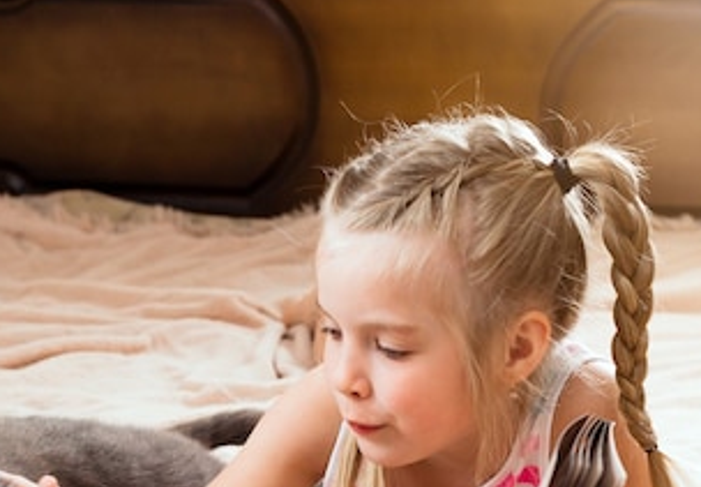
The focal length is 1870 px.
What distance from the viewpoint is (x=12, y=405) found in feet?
7.20

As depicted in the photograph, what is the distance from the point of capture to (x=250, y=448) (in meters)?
1.68

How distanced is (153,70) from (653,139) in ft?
2.85

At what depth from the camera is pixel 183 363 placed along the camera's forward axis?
243 centimetres

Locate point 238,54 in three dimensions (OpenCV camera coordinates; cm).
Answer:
(-19, -33, 326)

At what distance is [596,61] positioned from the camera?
126 inches

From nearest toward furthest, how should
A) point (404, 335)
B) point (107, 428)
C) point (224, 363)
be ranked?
point (404, 335)
point (107, 428)
point (224, 363)

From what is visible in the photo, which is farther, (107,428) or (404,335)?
(107,428)

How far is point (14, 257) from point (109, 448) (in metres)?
1.28

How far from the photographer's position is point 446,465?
5.27 ft

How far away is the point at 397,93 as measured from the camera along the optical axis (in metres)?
3.23

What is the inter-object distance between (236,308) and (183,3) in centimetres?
81

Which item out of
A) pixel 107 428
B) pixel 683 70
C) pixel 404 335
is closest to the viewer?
pixel 404 335

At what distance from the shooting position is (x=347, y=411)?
1445mm

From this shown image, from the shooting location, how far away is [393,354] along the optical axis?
4.73ft

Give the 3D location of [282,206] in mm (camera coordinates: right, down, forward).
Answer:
(-119, -64, 3261)

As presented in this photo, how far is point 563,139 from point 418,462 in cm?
165

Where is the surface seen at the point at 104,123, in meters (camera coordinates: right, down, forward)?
(-0.43, -0.21, 3.28)

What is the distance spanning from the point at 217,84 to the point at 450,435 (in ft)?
6.11

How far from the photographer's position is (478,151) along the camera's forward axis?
1.49m

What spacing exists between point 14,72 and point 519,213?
2.00 meters

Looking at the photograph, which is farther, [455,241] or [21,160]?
[21,160]

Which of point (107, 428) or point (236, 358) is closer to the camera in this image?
point (107, 428)
